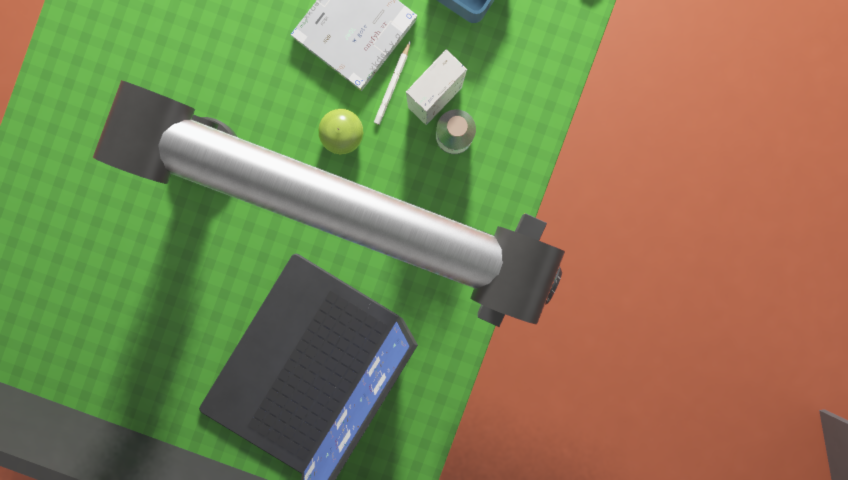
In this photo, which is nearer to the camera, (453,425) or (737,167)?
(453,425)

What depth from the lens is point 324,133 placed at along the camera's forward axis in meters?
1.288

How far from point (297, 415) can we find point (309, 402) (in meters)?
0.029

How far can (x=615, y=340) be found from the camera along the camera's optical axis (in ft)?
7.048

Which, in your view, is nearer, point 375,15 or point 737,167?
point 375,15

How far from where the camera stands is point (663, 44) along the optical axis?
213.1cm

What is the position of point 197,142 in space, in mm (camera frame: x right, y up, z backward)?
(-240, 103, -861)

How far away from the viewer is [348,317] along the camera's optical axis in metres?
1.342

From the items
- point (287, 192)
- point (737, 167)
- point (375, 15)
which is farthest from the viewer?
point (737, 167)

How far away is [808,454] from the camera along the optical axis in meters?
2.154

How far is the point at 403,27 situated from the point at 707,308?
4.114ft

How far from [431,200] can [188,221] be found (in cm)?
40.6

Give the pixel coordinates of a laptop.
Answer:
[310, 370]

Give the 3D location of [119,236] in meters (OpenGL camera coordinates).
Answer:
(-0.507, 0.006, -1.352)

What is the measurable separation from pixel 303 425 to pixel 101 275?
41.9cm

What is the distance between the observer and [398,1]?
1.318 m

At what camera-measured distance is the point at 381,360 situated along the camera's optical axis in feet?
4.187

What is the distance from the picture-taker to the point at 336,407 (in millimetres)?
1345
